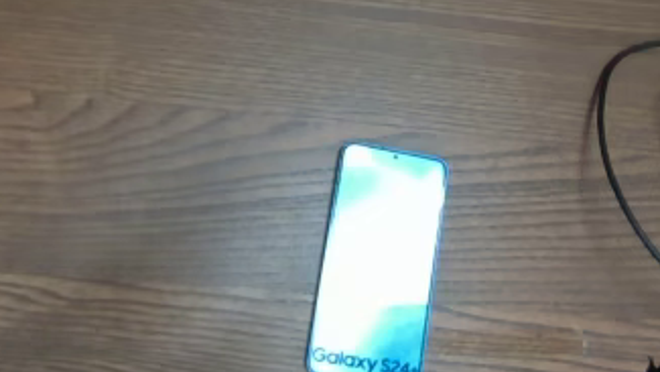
> Checking: how far is the surface at (500, 66) from my camera right now?
A. 0.495 m B. 0.772 m C. 0.317 m
A
> How much distance lies between the surface at (500, 66) and the surface at (17, 301), point to point?
A. 0.077 m B. 0.170 m C. 0.373 m
C
> how far is it the surface at (287, 299) to the surface at (338, 25)
A. 0.199 m B. 0.122 m C. 0.326 m
A
> I'd like the distance from the camera to the surface at (338, 25).
A. 0.480 m B. 0.834 m
A
> Quick one: depth of the surface at (17, 301)?
A. 0.845 m B. 1.738 m C. 0.411 m D. 3.577 m
C
> Estimate depth: the surface at (86, 110).
A. 3.823 m B. 1.858 m C. 0.439 m D. 0.903 m
C
> Give the depth of the surface at (171, 47) relative to the camera.
A. 0.456 m B. 0.824 m C. 0.140 m D. 0.253 m
A
> In this picture, how far from the camera is the surface at (512, 234)?
A. 0.474 m B. 0.801 m
A
